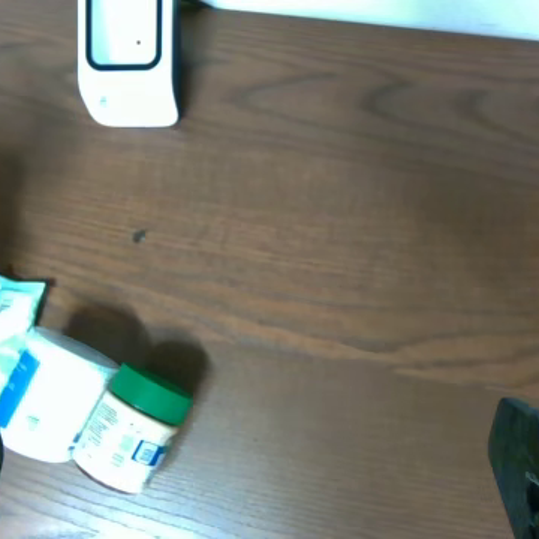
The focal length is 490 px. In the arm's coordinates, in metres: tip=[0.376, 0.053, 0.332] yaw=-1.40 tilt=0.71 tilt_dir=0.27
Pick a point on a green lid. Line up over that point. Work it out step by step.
Green lid: pixel (148, 394)
Where the gripper would land: (272, 416)
Offset right in the picture ≈ -0.093 m
Offset up in the picture ≈ 0.017 m
Picture right, in the arm's axes = (cos(yaw), sin(yaw)) = (cos(-1.40), sin(-1.40)) = (0.170, -0.985)
Picture up, in the arm's axes = (-sin(yaw), cos(yaw)) = (0.985, 0.170)
Move = offset right · picture right + offset up · picture up = -0.093 · (0.170, -0.985) + 0.017 · (0.985, 0.170) = (0.001, 0.094) m
Target = tip + move = (0.376, 0.053) + (0.001, 0.094) = (0.377, 0.147) m
Length of the move = √(0.001² + 0.094²) = 0.094 m
Lined up before the move (within 0.02 m)? 0.094 ≥ 0.02, so no
